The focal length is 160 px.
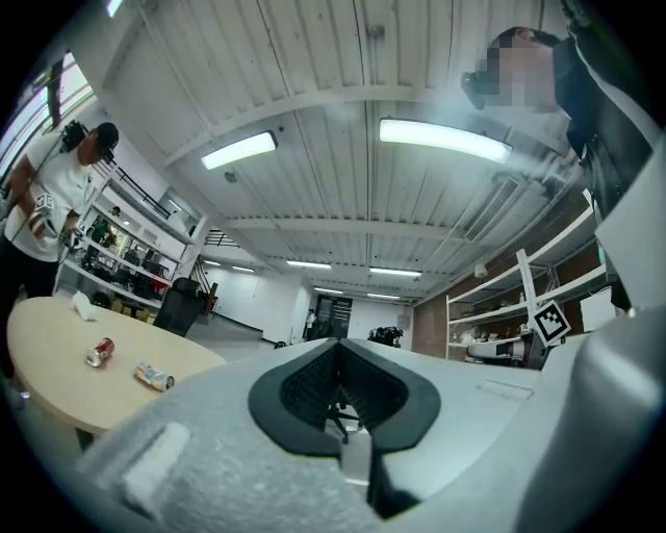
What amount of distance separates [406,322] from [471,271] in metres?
3.571

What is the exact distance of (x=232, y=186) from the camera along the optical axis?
7.590ft

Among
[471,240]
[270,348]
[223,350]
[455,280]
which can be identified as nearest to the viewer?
[471,240]

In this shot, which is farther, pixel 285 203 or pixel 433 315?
pixel 433 315

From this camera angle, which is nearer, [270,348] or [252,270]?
[270,348]

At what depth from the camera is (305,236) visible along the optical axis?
137.37 inches

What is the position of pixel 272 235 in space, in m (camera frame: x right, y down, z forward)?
(-1.559, -0.611, 3.699)

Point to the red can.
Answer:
(101,352)

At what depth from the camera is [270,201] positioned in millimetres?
2598

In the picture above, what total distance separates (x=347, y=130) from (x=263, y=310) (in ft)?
17.914

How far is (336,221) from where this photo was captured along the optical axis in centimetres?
270.7

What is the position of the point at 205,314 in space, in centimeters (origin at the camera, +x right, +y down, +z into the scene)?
(-434.6, 183.6, 421.9)

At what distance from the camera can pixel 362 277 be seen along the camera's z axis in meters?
5.142

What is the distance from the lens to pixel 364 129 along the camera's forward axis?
4.297 ft

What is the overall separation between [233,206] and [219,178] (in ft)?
2.492

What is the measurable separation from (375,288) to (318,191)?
14.825ft

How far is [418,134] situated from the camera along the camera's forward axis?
3.151 ft

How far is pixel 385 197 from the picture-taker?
210.7cm
